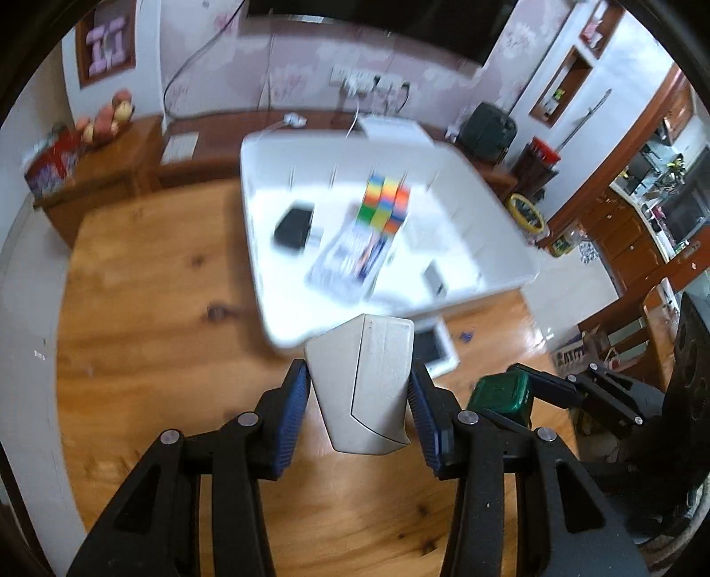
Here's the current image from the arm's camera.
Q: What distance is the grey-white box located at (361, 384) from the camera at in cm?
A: About 10.5 centimeters
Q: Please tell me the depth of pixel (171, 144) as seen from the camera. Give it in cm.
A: About 72.2 centimeters
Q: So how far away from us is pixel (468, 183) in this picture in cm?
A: About 34.3 centimeters
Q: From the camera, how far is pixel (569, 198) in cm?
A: About 124.0 centimeters
